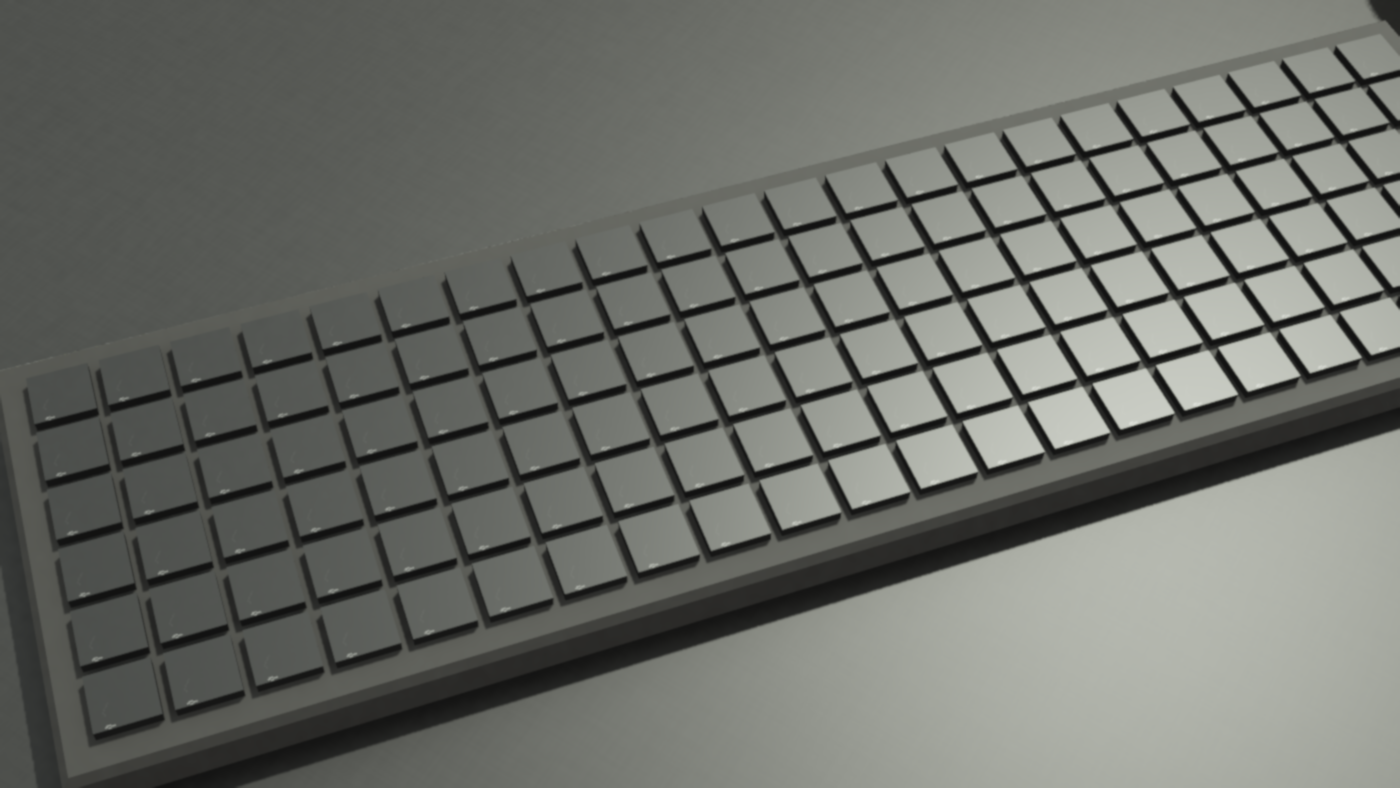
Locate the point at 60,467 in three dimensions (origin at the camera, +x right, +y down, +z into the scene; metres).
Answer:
(-0.163, 0.019, 0.489)

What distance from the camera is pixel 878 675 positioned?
475mm

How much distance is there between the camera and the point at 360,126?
590mm

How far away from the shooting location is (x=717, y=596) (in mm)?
475

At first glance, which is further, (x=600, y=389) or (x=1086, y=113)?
(x=1086, y=113)

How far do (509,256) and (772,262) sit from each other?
0.074 metres

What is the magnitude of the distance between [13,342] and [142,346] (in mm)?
45

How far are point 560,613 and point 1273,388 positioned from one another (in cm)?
20.1

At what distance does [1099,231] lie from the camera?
0.544m

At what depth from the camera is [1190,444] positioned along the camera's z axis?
503 millimetres

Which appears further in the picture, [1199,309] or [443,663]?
[1199,309]

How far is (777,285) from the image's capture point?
0.530 metres

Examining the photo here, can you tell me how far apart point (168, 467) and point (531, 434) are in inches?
3.65

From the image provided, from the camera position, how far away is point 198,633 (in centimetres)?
46.0

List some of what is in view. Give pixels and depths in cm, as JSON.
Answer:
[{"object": "keyboard", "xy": [696, 405], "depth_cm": 50.4}]

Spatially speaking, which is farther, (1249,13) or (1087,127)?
(1249,13)

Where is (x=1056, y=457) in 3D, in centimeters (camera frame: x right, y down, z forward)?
(9.3, 1.7, 49.9)

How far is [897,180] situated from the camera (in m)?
0.556
